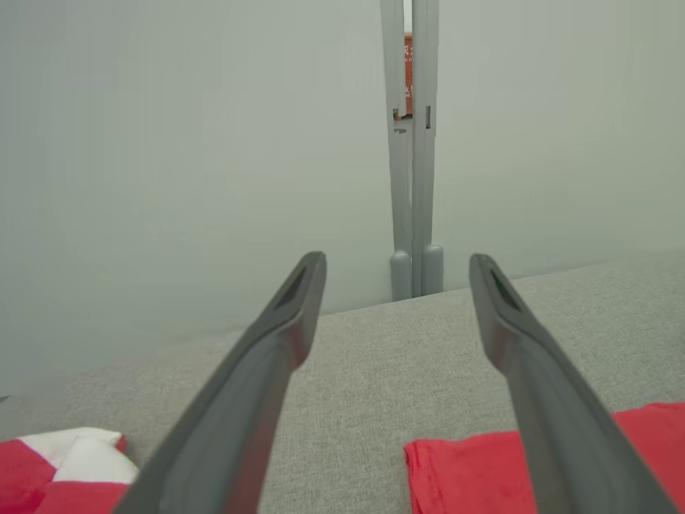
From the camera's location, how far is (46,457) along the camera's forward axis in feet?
0.81

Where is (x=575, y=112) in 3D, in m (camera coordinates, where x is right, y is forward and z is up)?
(0.402, 0.544, 0.251)

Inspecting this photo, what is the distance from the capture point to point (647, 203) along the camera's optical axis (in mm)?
668

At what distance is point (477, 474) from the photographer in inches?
7.98

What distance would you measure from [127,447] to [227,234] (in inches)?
14.86

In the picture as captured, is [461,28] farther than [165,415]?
Yes

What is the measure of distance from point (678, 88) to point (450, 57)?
45.5cm

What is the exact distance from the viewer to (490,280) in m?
0.09

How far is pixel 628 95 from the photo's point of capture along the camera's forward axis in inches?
21.08

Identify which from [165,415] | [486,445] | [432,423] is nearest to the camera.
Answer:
[486,445]

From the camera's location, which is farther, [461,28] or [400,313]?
[461,28]

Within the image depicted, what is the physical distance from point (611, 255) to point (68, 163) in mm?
1037

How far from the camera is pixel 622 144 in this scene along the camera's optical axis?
1.925 feet

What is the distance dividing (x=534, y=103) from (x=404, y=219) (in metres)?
0.29

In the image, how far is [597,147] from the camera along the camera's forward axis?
1.917 ft

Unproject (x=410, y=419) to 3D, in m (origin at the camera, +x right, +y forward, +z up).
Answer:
(0.050, 0.250, -0.118)

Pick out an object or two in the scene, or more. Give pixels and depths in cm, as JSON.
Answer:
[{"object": "grey vertical post", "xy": [412, 157], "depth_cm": 56.7}]

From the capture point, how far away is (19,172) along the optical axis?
0.51 metres
